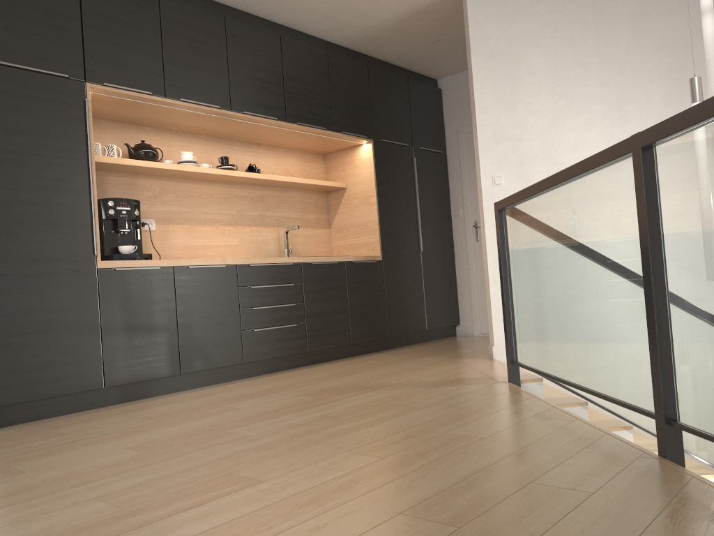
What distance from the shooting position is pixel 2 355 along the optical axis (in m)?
3.17

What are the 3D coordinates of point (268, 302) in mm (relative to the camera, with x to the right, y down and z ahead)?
(-649, 252, 4517)

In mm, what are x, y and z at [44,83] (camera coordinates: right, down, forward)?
(-1736, -1024, 3432)

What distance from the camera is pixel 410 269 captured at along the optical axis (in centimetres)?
585

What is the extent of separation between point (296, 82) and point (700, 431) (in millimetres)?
3988

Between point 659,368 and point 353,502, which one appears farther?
point 659,368

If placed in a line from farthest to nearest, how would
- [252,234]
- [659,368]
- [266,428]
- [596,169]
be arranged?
[252,234], [266,428], [596,169], [659,368]

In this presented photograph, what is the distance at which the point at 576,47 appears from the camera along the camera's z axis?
4498 millimetres

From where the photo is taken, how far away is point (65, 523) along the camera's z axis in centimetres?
171

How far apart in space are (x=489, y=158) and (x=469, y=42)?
0.86 meters

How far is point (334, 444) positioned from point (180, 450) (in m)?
0.61

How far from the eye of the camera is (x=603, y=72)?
14.8 ft

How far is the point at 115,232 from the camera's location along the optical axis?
12.6 ft

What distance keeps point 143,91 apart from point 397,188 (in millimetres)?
2604

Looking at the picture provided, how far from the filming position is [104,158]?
4019 millimetres

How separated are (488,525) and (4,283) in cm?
280

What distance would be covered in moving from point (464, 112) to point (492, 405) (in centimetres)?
415

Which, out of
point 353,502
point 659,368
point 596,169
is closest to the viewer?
point 353,502

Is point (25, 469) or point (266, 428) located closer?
point (25, 469)

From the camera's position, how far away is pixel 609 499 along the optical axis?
62.5 inches

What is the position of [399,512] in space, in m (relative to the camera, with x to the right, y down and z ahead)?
(0.11, 0.63, 1.60)

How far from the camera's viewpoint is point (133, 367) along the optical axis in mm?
3701

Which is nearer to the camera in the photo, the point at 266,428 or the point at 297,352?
the point at 266,428
